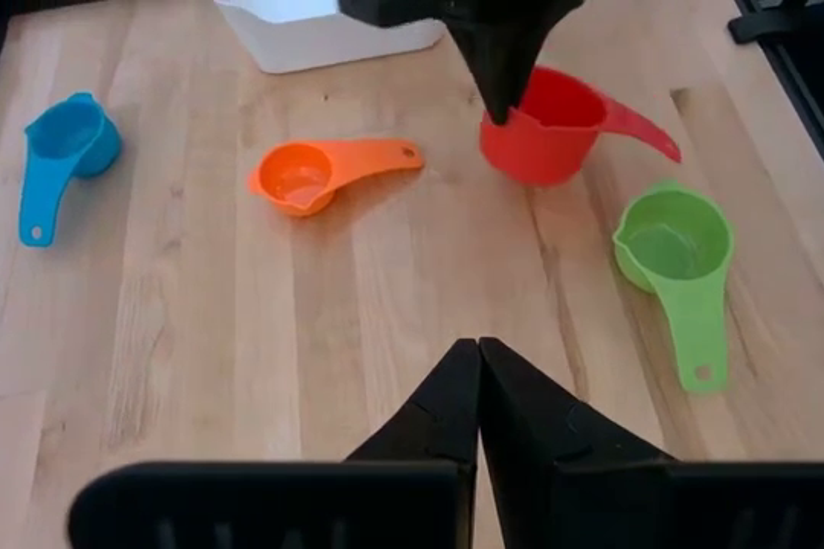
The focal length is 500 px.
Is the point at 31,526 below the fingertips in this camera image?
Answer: Yes.
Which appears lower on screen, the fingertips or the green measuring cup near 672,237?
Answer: The fingertips.
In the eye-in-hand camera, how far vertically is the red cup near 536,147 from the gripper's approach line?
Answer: Up by 0.027 metres.
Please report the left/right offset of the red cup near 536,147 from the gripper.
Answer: Right by 0.052 metres.
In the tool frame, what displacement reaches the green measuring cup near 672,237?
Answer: Right by 0.158 metres / down by 0.037 metres / forward by 0.249 metres.
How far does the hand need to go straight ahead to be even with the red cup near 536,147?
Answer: 0.230 metres.
